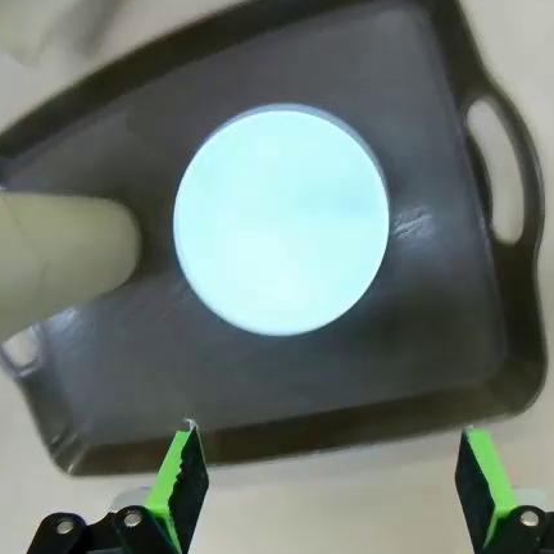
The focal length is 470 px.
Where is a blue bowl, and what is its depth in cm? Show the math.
Pixel: (281, 222)
Edges: (281, 105), (281, 335)
Size in the image = 335 − 105 = 230 px
Actual size ≈ 11.8 cm
Depth = focal length × actual size / size in the image = 470 × 11.8 / 230 = 24.1 cm
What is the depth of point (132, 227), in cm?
30.0
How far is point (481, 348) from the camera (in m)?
0.284
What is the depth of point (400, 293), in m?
0.284
